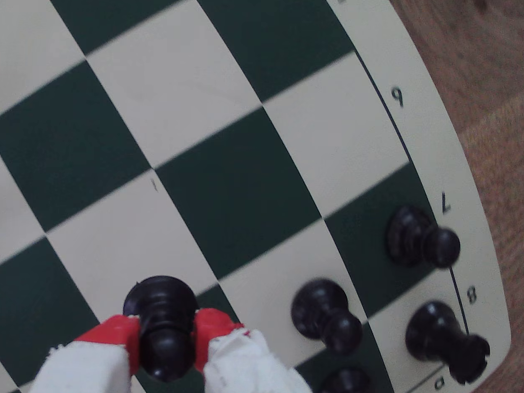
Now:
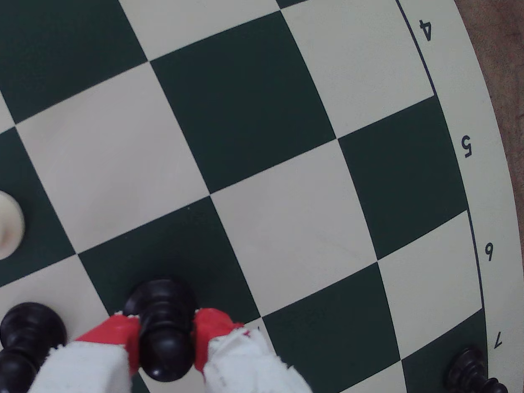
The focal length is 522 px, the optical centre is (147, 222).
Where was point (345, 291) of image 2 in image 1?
[235, 137]
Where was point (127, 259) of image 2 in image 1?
[24, 125]
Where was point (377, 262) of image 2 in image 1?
[263, 107]
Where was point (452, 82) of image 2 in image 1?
out of view
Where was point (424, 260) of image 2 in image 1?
[319, 105]
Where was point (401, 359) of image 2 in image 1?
[321, 214]
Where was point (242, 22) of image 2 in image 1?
out of view
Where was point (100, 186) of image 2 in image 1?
out of view
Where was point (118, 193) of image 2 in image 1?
[13, 71]
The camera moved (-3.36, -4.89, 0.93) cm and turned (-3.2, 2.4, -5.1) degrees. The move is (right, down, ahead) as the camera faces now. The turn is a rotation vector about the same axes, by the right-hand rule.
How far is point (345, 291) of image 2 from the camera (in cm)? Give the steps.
In image 1: (235, 137)
Lens distortion: too large to triangulate
Depth ≈ 13.3 cm
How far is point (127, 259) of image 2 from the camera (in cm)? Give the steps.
In image 1: (24, 125)
Lens distortion: too large to triangulate
Depth ≈ 13.2 cm
